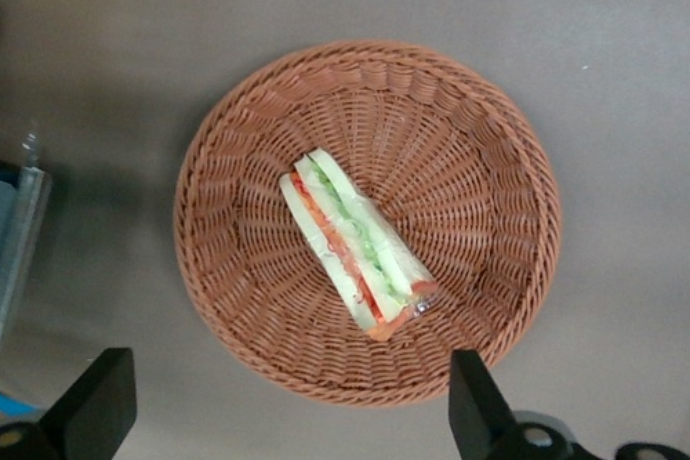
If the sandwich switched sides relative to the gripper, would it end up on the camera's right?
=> no
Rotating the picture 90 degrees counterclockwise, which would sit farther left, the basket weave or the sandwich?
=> the basket weave
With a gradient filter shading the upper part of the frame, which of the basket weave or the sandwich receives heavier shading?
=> the basket weave
